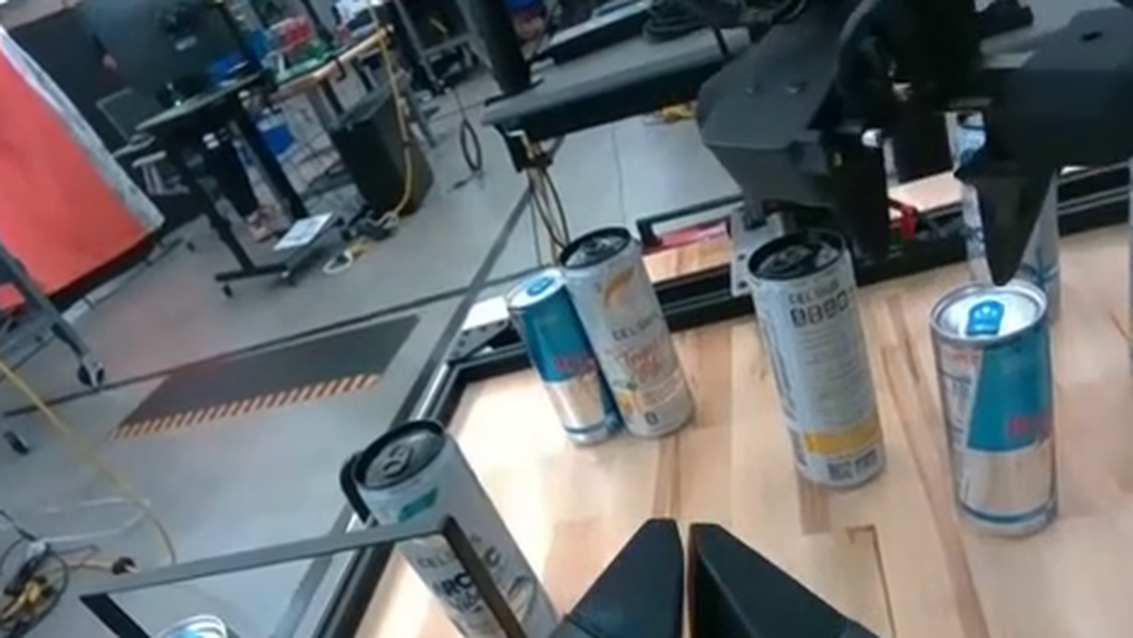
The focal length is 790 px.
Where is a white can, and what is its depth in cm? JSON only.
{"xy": [801, 265], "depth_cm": 42.3}
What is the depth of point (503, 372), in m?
0.78
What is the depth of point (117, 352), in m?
4.25
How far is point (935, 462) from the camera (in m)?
0.49
